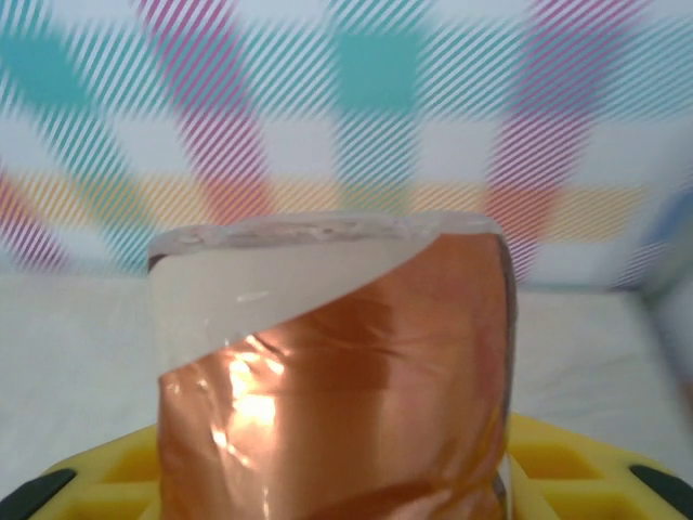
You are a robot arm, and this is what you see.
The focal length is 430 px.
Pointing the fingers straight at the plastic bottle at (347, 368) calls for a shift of 0.1 cm left and 3.3 cm up.
